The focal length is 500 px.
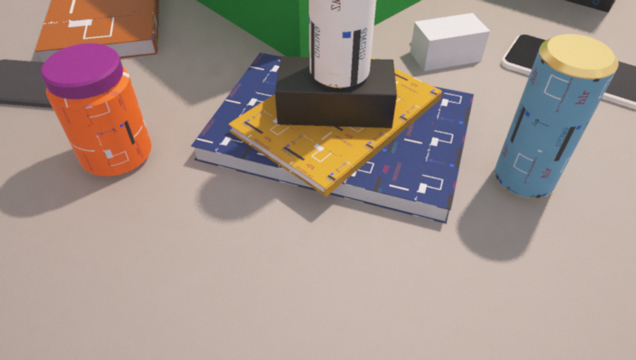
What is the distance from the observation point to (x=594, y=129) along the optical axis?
49.9 centimetres

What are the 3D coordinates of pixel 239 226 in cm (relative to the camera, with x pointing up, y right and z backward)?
(-3.9, -6.5, -41.5)

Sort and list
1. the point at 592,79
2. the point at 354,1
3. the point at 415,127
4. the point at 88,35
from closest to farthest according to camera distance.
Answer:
the point at 592,79 → the point at 354,1 → the point at 415,127 → the point at 88,35

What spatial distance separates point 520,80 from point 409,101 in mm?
159

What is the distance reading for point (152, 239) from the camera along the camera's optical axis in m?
0.406

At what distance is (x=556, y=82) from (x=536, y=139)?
53mm

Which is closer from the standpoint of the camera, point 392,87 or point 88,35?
point 392,87

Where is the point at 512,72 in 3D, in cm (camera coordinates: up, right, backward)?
(12.2, 22.0, -56.5)

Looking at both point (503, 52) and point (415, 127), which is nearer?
point (415, 127)

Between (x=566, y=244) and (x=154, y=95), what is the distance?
42.4cm

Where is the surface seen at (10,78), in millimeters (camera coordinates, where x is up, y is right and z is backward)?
(110, -333, -542)

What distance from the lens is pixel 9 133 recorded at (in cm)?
49.4

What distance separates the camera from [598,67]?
0.341 meters

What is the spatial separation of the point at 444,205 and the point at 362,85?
12.6 cm

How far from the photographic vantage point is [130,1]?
632 millimetres

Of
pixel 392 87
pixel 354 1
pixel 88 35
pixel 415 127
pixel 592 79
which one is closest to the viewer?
pixel 592 79

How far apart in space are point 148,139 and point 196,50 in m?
0.177

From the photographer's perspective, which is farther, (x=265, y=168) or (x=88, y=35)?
(x=88, y=35)

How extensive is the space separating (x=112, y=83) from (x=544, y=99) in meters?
0.330

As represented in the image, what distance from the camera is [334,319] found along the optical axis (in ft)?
1.176

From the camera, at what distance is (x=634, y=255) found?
0.397 metres

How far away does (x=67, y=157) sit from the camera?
1.543 feet

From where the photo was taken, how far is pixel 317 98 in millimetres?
434
